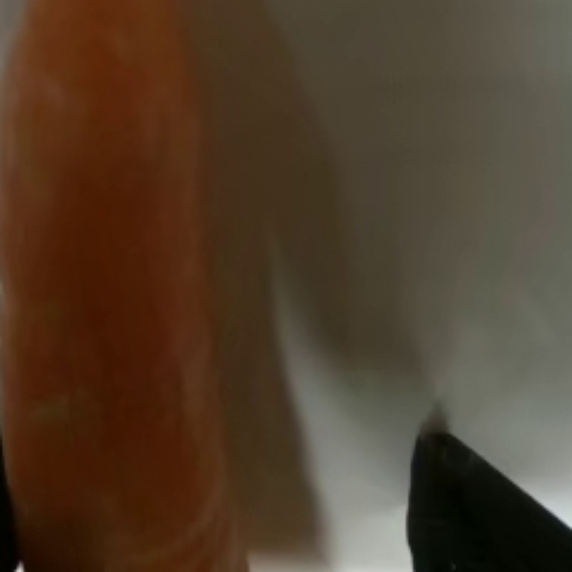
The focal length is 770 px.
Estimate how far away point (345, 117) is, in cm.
7.3
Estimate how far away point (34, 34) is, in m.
0.064
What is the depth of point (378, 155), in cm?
7.5
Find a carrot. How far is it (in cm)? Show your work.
Pixel: (126, 525)
Edge pixels: (1, 275), (202, 253)
Size in pixels = sqrt((202 - 1)^2 + (275 - 253)^2) = 202 px
Actual size: about 1.9 cm
Depth = focal length * actual size / size in pixels = 770 * 1.9 / 202 = 7.2 cm
